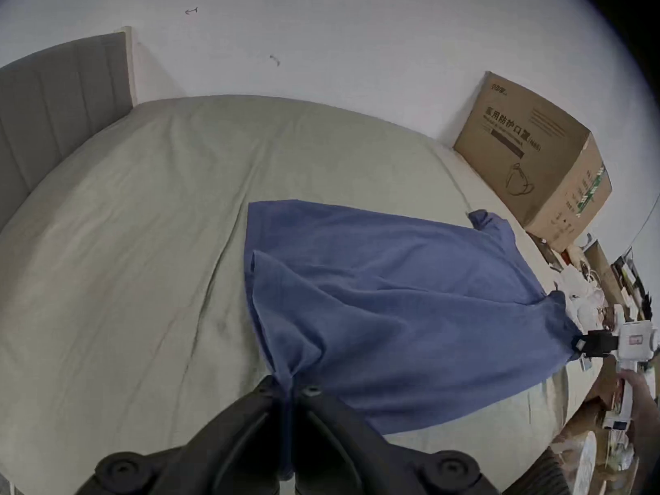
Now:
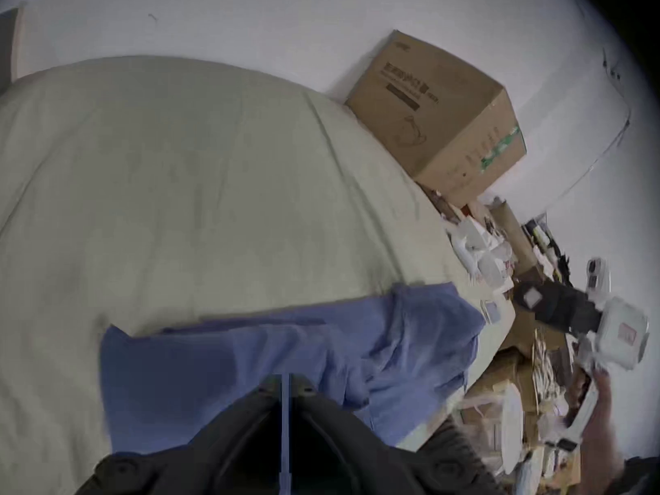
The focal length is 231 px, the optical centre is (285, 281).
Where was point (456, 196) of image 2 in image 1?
[558, 242]
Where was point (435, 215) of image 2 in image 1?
[544, 264]
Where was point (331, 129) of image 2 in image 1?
[459, 184]
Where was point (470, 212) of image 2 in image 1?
[569, 258]
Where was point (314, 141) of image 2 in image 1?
[455, 200]
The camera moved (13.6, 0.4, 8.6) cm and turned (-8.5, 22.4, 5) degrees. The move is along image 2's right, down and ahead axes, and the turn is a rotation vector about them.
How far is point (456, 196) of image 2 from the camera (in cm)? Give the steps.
Match in image 1: (558, 242)
Lens distortion: too large to triangulate
Depth ≈ 78.5 cm
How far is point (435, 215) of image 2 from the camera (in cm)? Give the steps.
Match in image 1: (544, 264)
Lens distortion: too large to triangulate
Depth ≈ 58.8 cm
